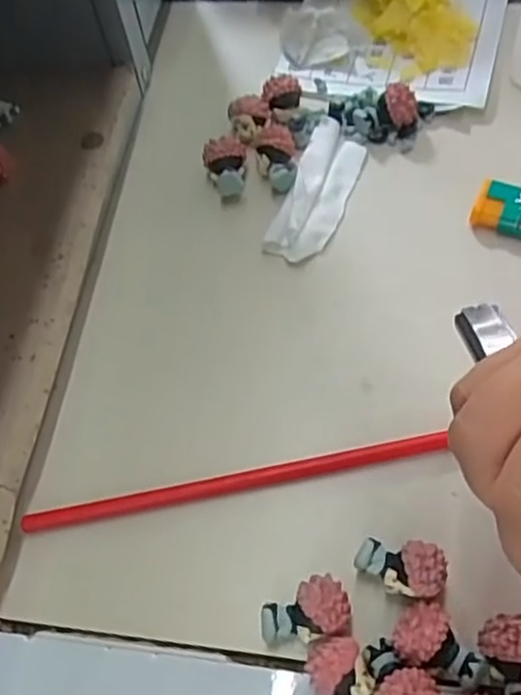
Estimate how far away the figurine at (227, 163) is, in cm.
32.8
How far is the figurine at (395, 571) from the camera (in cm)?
23.3
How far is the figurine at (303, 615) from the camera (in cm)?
23.1
